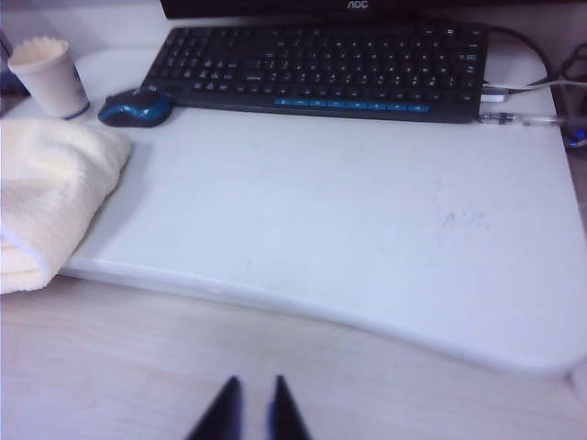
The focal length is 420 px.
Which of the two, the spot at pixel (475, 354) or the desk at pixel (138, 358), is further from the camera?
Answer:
The desk at pixel (138, 358).
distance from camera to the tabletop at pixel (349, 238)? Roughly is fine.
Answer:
~37 cm.
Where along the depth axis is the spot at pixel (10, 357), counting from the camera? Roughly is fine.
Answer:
~39 cm.
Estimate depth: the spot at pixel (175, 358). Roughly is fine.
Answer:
~37 cm.
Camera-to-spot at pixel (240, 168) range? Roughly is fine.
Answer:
~46 cm.
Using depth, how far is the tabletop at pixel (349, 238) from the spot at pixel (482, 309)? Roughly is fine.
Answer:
~12 cm.
